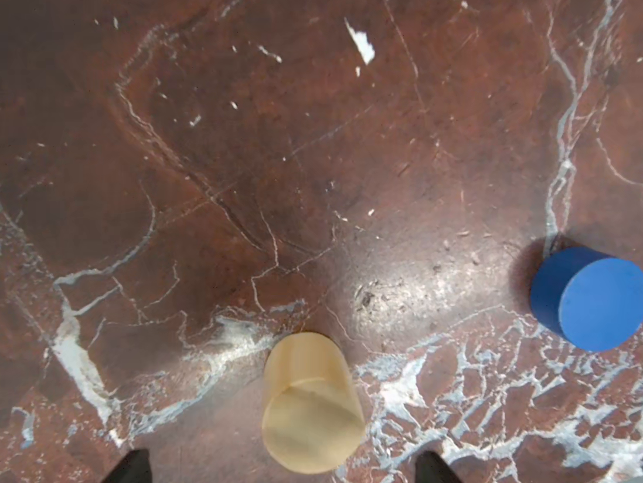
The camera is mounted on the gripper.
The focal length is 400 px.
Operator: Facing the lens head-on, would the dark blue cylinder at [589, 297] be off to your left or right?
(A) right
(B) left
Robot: B
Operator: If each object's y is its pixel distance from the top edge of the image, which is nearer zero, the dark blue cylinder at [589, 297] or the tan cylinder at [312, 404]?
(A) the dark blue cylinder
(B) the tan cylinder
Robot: A
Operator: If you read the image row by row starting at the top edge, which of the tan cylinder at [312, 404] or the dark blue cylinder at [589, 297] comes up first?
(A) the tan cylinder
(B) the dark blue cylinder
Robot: B
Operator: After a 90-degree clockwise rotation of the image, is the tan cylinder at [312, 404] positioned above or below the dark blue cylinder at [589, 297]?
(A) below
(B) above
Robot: B
